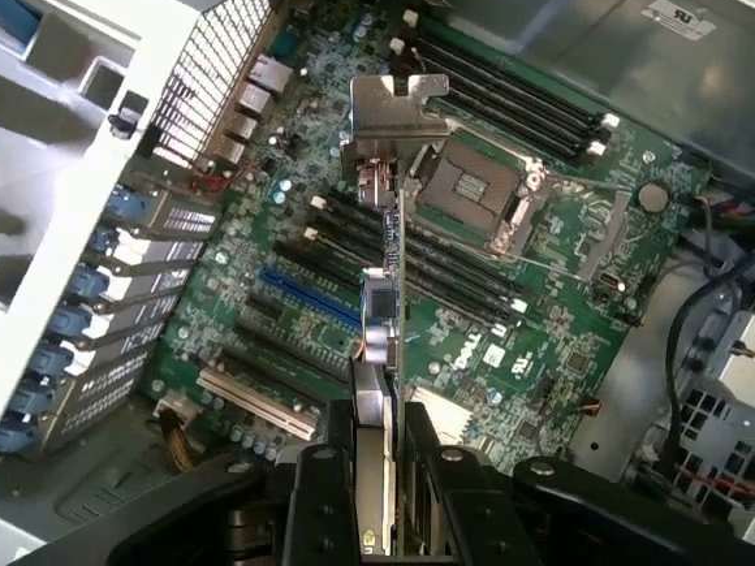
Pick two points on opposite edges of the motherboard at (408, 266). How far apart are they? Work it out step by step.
Real size ≈ 28.9 cm
Endpoints: (225, 191), (618, 352)
Apparent size = √((618 − 225)² + (352 − 191)²) = 425 px
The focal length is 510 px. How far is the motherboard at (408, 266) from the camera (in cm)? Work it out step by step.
Distance = focal length × real size ÷ apparent size = 510 × 28.9 ÷ 425 = 34.7 cm
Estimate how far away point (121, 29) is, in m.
0.37
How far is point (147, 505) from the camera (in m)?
0.09
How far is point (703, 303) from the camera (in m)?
0.35
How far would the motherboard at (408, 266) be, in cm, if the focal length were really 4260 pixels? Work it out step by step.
Distance = focal length × real size ÷ apparent size = 4260 × 28.9 ÷ 425 = 289.7 cm
